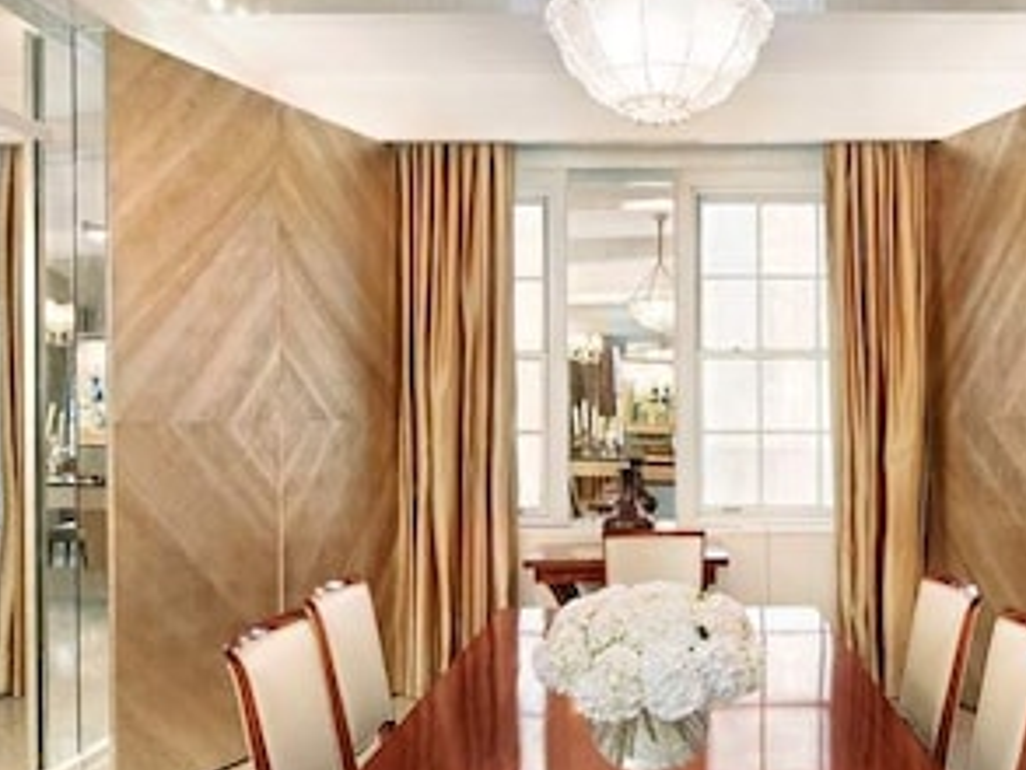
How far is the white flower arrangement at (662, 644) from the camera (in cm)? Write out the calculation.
Opposite edges: (535, 656), (763, 648)
Physical size: about 38.0 cm
Size in the image = sqrt((763 - 535)^2 + (656 - 648)^2) = 228 px
Focal length: about 1040 px
Depth = focal length * physical size / size in the image = 1040 * 38.0 / 228 = 173.3 cm
